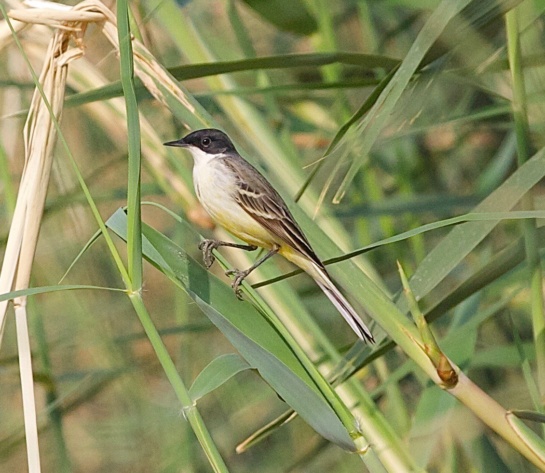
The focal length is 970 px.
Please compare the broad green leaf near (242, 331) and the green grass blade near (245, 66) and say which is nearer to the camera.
broad green leaf
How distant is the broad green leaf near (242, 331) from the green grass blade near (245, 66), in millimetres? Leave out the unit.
175
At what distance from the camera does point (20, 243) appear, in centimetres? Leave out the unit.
55.2
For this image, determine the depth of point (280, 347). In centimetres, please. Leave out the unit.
52.0
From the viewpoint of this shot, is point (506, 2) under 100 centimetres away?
yes
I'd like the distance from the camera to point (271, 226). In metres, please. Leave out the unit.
0.696
